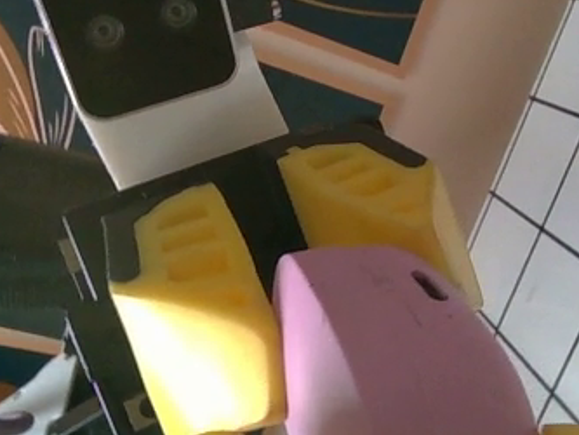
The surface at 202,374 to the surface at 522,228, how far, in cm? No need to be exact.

Roughly 53 cm in a straight line.

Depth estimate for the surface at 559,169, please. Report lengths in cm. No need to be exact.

I'd estimate 57 cm.

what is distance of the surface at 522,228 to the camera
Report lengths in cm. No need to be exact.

Around 60 cm.

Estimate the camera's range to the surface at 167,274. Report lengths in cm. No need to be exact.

12 cm or so.

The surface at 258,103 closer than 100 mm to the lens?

No

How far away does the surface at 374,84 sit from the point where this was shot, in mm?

699 mm.

